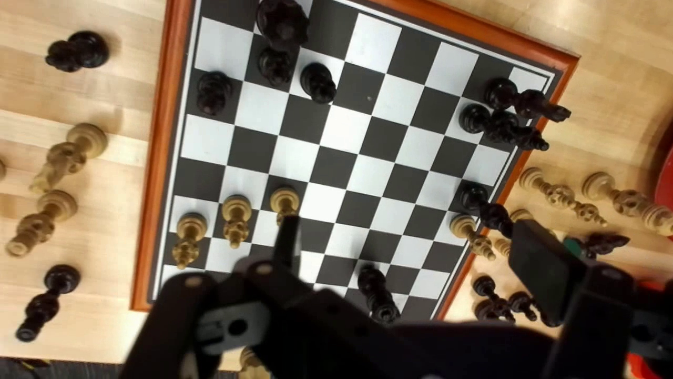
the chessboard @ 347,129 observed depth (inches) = 14.2
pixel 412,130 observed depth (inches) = 14.6
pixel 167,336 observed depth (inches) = 3.4
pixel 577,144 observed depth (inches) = 17.3
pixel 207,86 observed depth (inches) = 12.1
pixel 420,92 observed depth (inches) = 14.0
